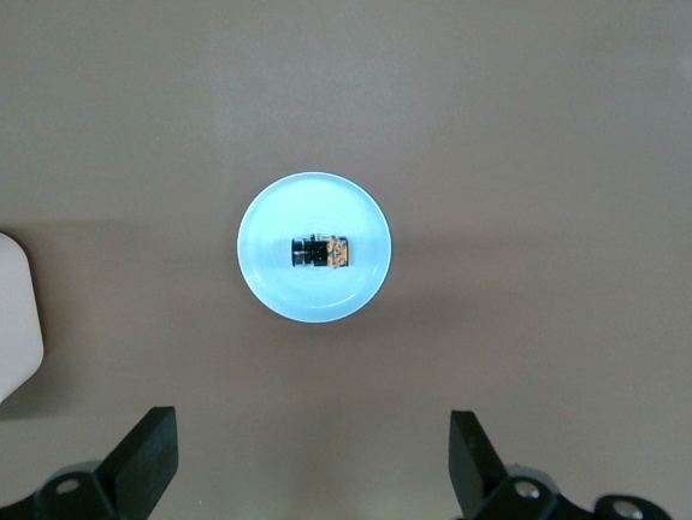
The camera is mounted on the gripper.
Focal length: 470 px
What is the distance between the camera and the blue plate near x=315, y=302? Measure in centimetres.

59.6 cm

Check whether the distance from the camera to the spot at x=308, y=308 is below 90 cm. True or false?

True

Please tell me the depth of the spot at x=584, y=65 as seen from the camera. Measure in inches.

21.3 in

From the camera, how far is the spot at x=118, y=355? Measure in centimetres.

60.8 cm

